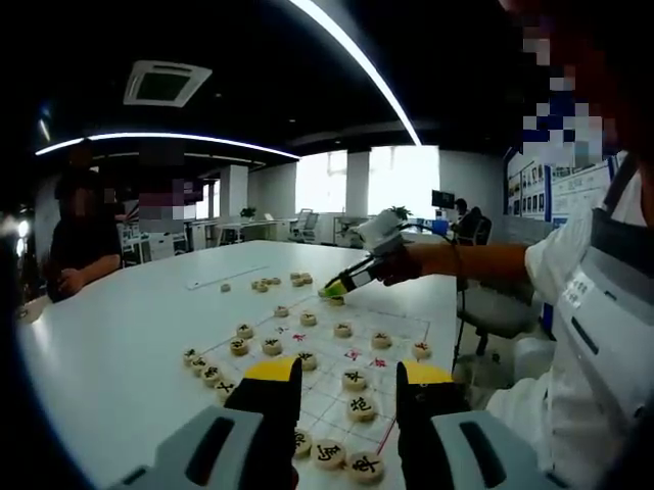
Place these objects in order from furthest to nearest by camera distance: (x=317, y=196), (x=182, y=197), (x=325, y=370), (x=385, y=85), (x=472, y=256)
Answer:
(x=317, y=196) → (x=182, y=197) → (x=385, y=85) → (x=472, y=256) → (x=325, y=370)

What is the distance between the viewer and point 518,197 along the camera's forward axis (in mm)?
2622

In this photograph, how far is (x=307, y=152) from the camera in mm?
5537

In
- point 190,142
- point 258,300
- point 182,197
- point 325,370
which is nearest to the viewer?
point 325,370

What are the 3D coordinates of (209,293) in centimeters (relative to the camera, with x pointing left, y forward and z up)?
(31.2, 43.9, -7.6)

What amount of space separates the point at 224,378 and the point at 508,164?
488.3 cm

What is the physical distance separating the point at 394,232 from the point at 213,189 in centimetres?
733.2

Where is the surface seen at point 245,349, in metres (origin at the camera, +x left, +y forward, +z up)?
(0.127, 0.249, -0.117)

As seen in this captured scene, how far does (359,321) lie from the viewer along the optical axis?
35.3 centimetres

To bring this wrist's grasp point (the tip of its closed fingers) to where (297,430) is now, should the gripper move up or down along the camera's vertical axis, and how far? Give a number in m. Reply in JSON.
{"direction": "down", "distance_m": 0.089}

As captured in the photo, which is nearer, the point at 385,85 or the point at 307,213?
the point at 385,85

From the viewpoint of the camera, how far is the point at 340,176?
5244 mm

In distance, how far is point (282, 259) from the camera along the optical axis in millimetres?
787

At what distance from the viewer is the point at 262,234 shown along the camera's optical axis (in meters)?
4.234

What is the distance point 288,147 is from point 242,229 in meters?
2.571

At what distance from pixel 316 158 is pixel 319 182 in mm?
732

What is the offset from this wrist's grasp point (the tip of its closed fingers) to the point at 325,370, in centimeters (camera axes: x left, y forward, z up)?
(1.6, 10.5, -7.7)

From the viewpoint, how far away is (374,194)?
15.730ft

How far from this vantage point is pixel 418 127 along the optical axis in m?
3.246

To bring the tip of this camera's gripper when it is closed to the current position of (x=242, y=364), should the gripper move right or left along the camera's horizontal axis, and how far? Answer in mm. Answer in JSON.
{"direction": "left", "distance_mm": 120}

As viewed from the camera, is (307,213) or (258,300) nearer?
(258,300)

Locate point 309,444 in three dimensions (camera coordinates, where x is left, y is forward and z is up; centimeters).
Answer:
(2.5, 12.2, -14.3)

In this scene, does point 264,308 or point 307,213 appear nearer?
point 264,308

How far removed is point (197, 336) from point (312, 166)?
6.056 metres

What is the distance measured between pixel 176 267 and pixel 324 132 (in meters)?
4.578

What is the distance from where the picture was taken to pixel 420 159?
4.164m

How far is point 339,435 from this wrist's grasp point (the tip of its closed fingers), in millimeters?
99
